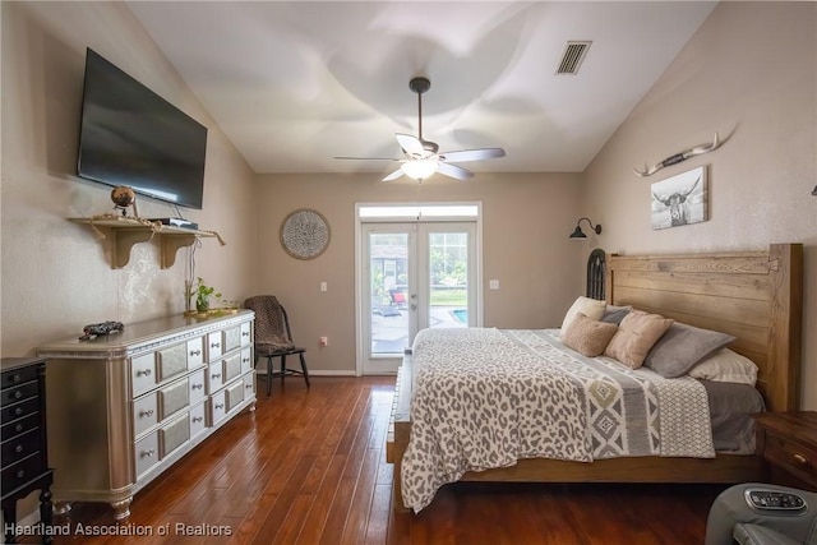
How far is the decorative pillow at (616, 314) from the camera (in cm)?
311.5
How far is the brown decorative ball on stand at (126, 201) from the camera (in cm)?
232.0
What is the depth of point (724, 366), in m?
2.189
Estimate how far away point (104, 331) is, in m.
2.203
